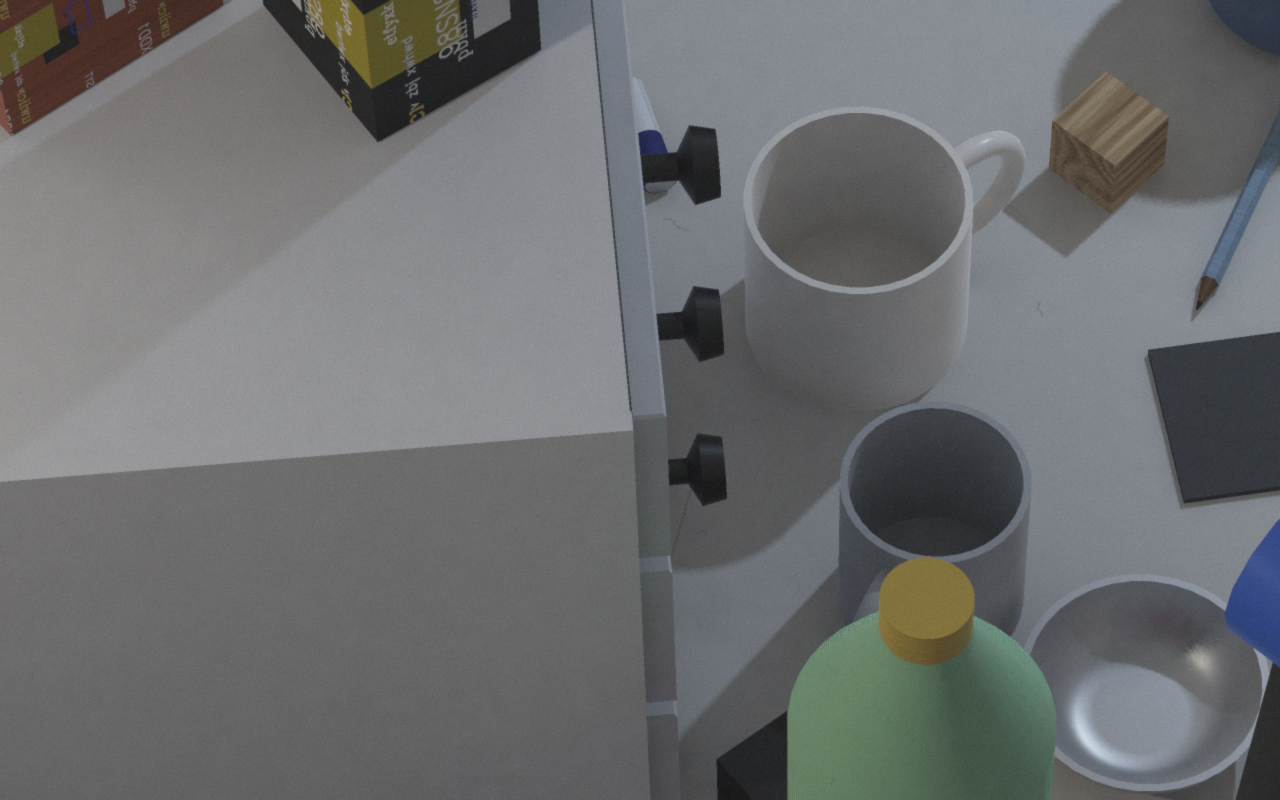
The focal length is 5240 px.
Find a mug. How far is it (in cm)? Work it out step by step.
Pixel: (935, 507)
Edges: (839, 510), (1028, 522)
Span in the image = sqrt((1028 - 839)^2 + (522 - 510)^2) = 189 px
True span: about 7.0 cm
Distance = focal length * true span / span in the image = 5240 * 7.0 / 189 = 194.1 cm
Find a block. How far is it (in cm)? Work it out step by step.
Pixel: (1108, 142)
Edges: (1075, 187), (1140, 97)
Span in the image = sqrt((1140 - 1075)^2 + (187 - 97)^2) = 111 px
True span: about 4.6 cm
Distance = focal length * true span / span in the image = 5240 * 4.6 / 111 = 217.2 cm
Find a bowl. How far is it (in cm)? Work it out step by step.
Pixel: (1147, 683)
Edges: (1123, 575), (1182, 788)
Span in the image = sqrt((1182 - 1123)^2 + (788 - 575)^2) = 221 px
True span: about 8.7 cm
Distance = focal length * true span / span in the image = 5240 * 8.7 / 221 = 206.3 cm
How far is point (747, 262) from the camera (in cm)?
203.1
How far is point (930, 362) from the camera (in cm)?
204.7
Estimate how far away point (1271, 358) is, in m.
2.064
